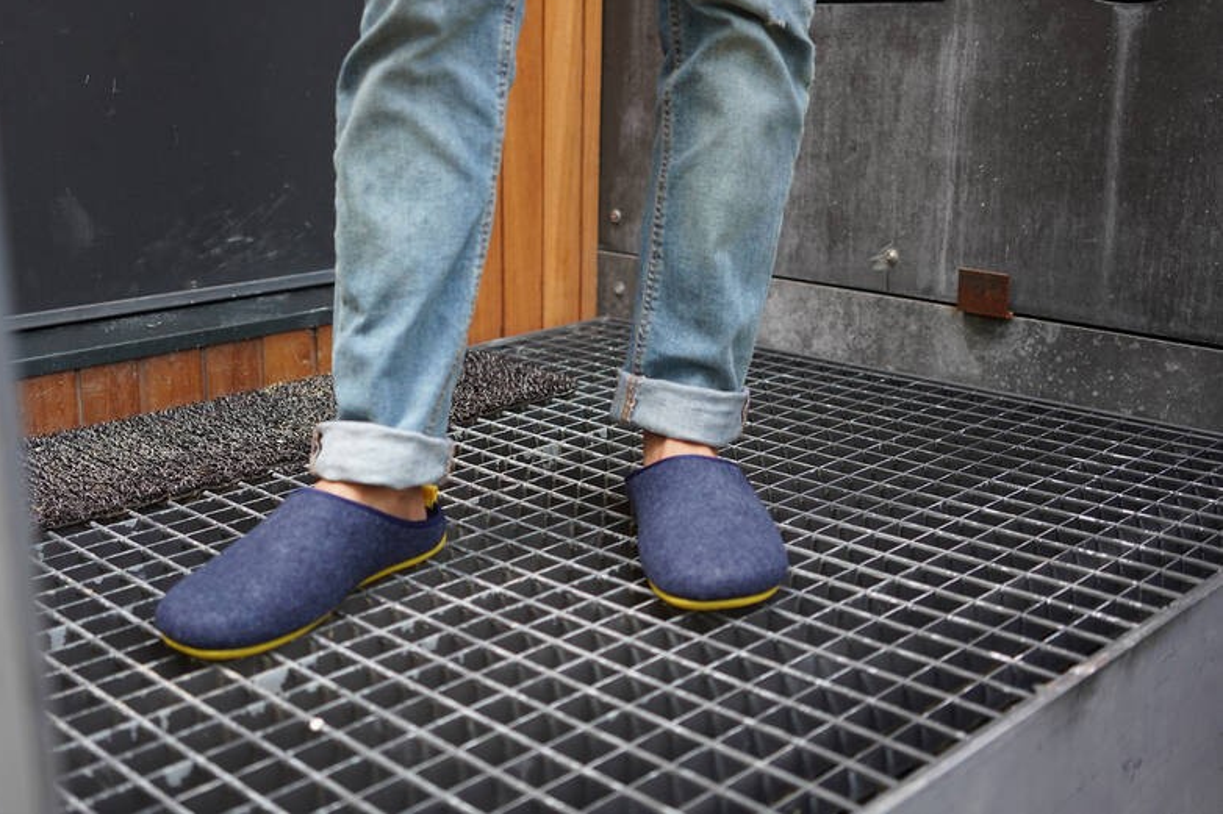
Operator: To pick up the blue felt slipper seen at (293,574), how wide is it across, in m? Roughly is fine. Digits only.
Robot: 0.09
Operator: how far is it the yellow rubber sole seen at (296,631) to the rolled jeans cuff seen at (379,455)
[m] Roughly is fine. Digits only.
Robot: 0.16
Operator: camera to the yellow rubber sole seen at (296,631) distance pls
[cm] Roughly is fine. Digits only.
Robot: 162
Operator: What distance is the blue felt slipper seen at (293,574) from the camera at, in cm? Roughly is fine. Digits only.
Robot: 162
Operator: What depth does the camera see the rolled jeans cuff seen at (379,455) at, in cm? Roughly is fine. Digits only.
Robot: 167
